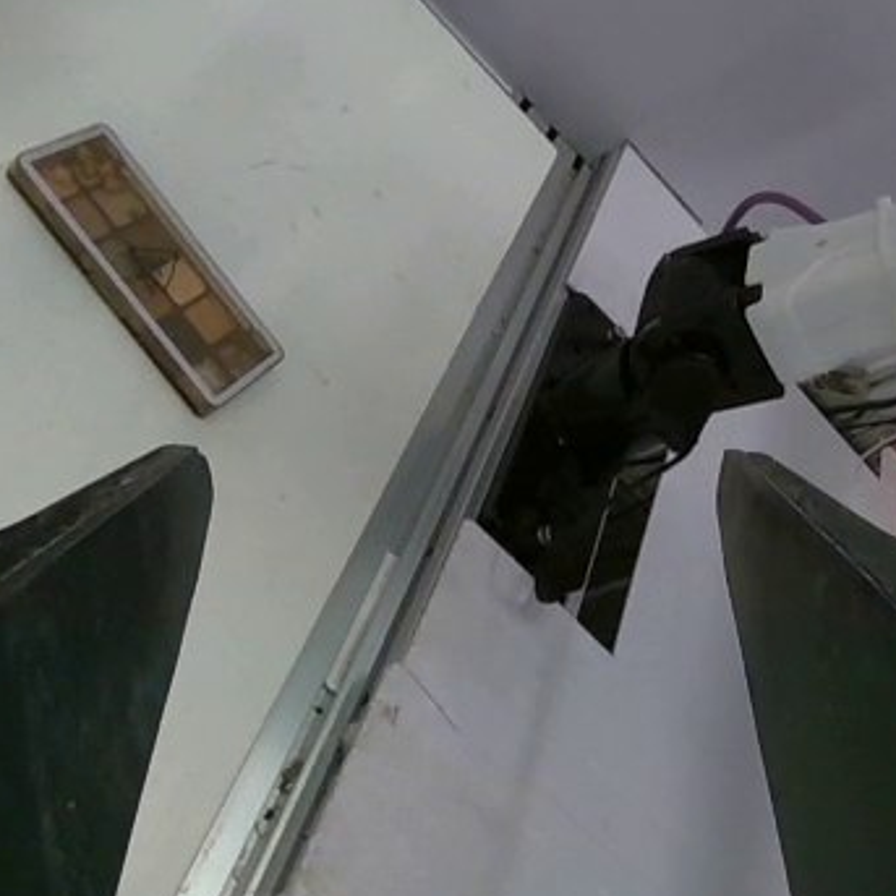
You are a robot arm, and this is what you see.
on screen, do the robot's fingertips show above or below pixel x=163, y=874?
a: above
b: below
a

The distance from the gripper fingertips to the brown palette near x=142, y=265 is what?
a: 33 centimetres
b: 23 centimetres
a

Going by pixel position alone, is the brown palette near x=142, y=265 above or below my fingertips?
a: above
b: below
a

